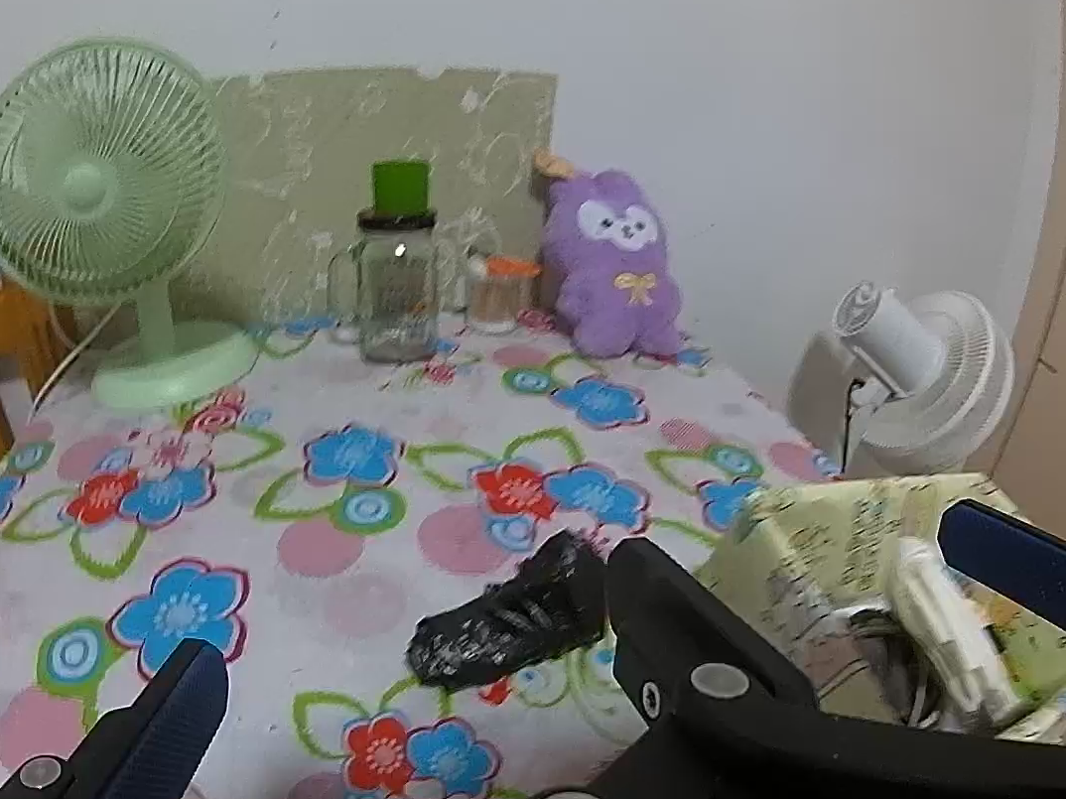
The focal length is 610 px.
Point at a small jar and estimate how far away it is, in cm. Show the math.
Pixel: (495, 281)
Opposite edges: (468, 292), (530, 297)
Apparent span = √((530 − 468)² + (297 − 292)²) = 62 px
Physical span ≈ 6.6 cm
Depth = focal length × physical span ÷ apparent span = 610 × 6.6 ÷ 62 = 64.9 cm
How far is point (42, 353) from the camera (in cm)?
56.9
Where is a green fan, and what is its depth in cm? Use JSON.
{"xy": [98, 182], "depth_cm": 33.9}
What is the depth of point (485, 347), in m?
0.604
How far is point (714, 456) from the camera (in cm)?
45.5
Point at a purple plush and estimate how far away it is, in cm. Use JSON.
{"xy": [616, 303], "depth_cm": 57.2}
